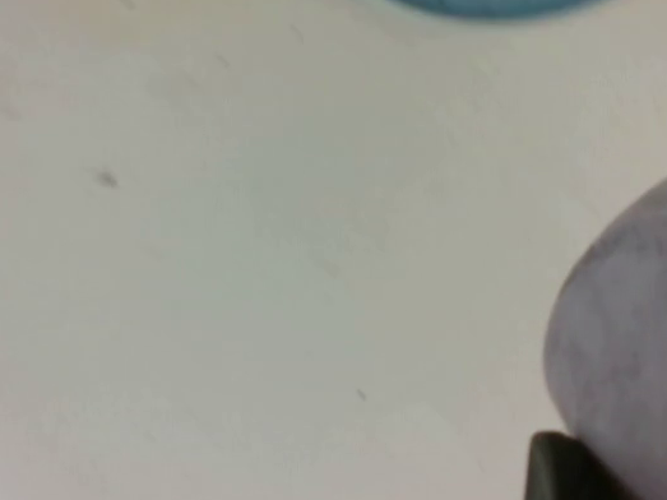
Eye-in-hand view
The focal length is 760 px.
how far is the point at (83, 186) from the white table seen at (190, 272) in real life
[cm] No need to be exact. About 5 cm
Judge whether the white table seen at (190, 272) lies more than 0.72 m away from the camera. No
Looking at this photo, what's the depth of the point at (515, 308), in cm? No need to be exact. About 31 cm
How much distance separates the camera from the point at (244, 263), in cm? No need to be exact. About 29 cm
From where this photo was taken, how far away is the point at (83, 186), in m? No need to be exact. About 0.28 m
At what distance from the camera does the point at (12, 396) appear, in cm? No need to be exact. About 28 cm
